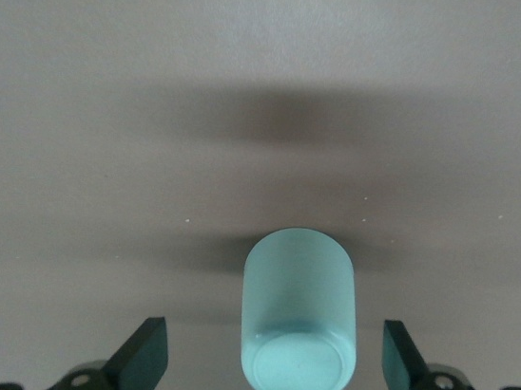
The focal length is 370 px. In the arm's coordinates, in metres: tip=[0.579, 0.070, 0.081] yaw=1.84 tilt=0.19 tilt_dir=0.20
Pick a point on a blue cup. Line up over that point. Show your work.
Blue cup: pixel (299, 292)
Spot straight below the gripper: (281, 298)
Gap right in the picture ≈ 0.008 m
Gap up in the picture ≈ 0.000 m
Picture right, in the arm's axes = (cos(yaw), sin(yaw)) = (cos(1.84), sin(1.84)) = (-0.266, 0.964)
Picture up, in the arm's axes = (-sin(yaw), cos(yaw)) = (-0.964, -0.266)
Move = gap right · picture right + gap up · picture up = 0.008 · (-0.266, 0.964) + 0.000 · (-0.964, -0.266) = (-0.002, 0.008) m
Goal = tip + move = (0.579, 0.070) + (-0.002, 0.008) = (0.577, 0.078) m
Distance to move = √((-0.002)² + 0.008²) = 0.008 m
Lined up before moving (within 0.02 m)? 0.008 < 0.02, so yes
